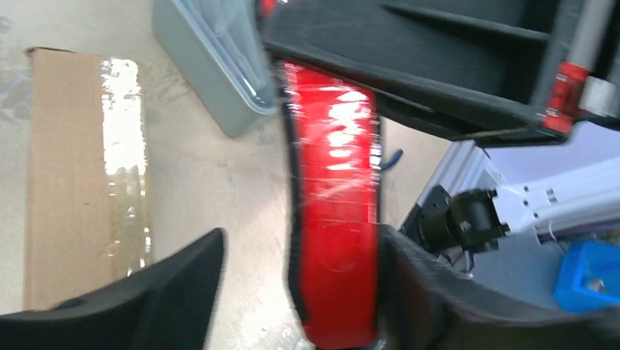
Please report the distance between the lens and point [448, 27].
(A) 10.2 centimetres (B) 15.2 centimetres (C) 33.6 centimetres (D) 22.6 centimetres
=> (A) 10.2 centimetres
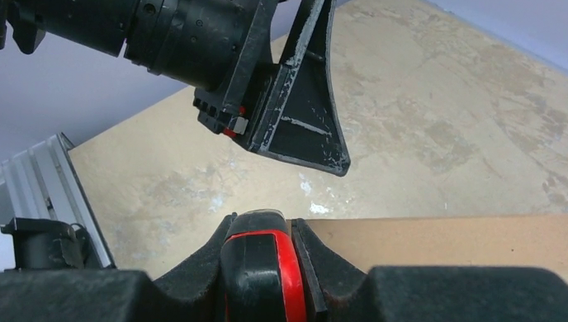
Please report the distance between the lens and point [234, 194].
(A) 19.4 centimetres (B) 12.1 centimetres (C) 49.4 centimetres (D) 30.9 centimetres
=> (C) 49.4 centimetres
